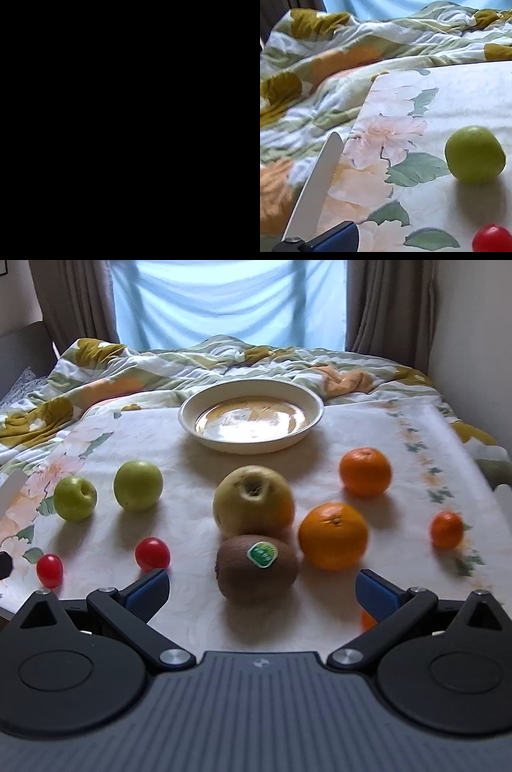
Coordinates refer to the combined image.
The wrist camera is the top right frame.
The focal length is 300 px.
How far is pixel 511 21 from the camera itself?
1062 millimetres

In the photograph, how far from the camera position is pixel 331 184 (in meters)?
0.292

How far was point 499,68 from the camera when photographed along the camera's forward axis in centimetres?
41.9

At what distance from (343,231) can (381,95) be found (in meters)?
0.308

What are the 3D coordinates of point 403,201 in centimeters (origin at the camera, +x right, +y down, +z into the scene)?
(1.4, 6.5, 25.9)

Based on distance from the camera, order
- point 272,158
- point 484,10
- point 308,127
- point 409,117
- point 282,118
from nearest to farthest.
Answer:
1. point 409,117
2. point 272,158
3. point 308,127
4. point 282,118
5. point 484,10

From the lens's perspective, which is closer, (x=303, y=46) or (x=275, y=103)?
(x=275, y=103)

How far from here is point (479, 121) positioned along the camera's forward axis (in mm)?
324

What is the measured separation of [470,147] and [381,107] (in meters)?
0.184

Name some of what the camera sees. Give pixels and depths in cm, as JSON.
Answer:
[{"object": "red tomato", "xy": [495, 247], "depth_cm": 17.5}, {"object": "rumpled flowered quilt", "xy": [264, 98], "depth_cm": 93.7}]

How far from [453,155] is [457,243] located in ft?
0.230

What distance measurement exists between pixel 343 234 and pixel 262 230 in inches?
21.93

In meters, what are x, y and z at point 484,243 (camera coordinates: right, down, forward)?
(0.062, 0.076, 0.180)

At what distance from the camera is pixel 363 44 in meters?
0.957

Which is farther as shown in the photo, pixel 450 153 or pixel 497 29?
pixel 497 29

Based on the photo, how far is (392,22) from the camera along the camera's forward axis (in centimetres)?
99.9

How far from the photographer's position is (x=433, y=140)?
316mm

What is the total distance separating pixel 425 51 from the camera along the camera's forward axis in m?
0.955
